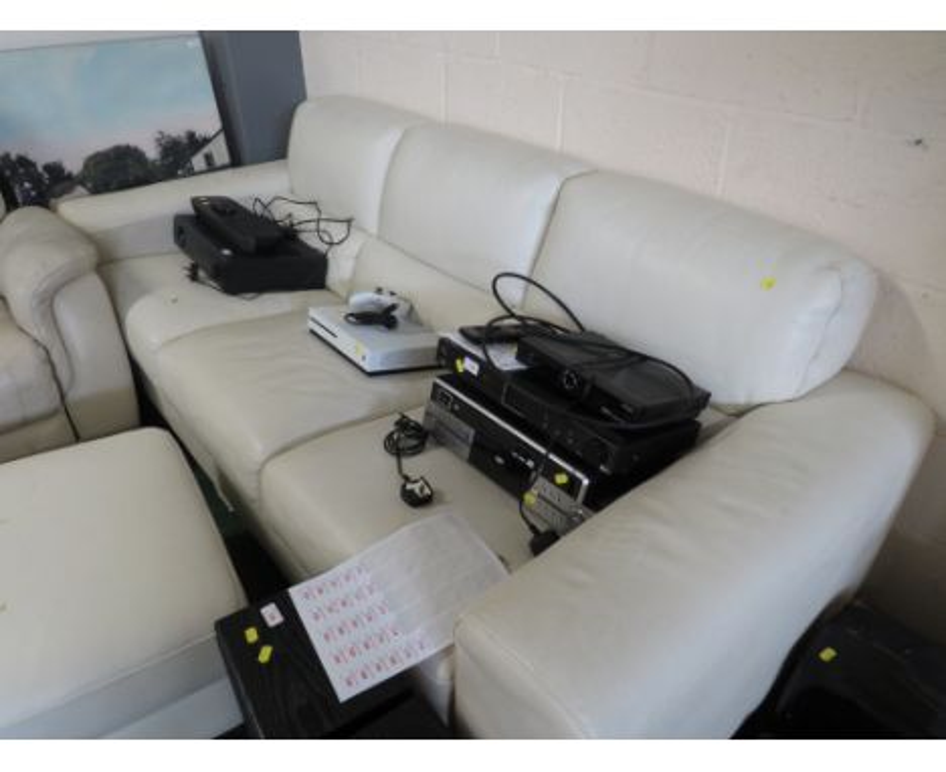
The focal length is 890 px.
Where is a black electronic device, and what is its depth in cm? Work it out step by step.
Pixel: (534, 457)
Edges: (425, 419), (627, 490)
Size in the image = √((627 − 425)² + (490 − 419)²) = 214 px
Real size ≈ 38.5 cm
Depth = focal length × real size / size in the image = 890 × 38.5 / 214 = 160.1 cm
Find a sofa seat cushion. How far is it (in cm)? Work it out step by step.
Pixel: (269, 393)
Edges: (162, 395), (429, 389)
Size in the image = √((429 − 162)² + (395 − 389)²) = 267 px
Real size ≈ 58.2 cm
Depth = focal length × real size / size in the image = 890 × 58.2 / 267 = 194.0 cm
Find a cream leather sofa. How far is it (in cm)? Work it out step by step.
Pixel: (631, 279)
Edges: (73, 201), (868, 564)
Size in the image = √((868 − 73)² + (564 − 201)²) = 874 px
Real size ≈ 160.0 cm
Depth = focal length × real size / size in the image = 890 × 160.0 / 874 = 162.9 cm
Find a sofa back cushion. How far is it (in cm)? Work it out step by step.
Pixel: (704, 287)
Edges: (550, 231), (858, 340)
Size in the image = √((858 − 550)² + (340 − 231)²) = 327 px
Real size ≈ 61.0 cm
Depth = focal length × real size / size in the image = 890 × 61.0 / 327 = 166.0 cm
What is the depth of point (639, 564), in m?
1.280
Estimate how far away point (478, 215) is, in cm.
206.3
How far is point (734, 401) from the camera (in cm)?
165.0
